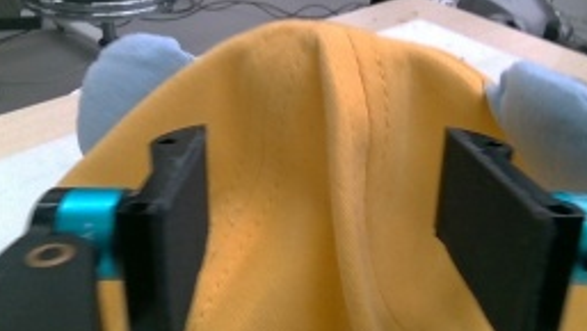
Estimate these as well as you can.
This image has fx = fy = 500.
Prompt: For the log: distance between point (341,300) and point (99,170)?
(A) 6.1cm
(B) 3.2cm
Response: A

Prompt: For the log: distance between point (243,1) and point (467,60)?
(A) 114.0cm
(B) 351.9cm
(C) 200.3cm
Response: C

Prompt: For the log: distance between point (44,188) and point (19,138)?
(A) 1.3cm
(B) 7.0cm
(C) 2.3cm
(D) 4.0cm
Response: B

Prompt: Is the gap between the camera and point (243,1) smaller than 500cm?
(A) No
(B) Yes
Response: B

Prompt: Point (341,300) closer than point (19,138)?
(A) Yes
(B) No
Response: A

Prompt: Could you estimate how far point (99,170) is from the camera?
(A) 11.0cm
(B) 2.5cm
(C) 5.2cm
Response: A

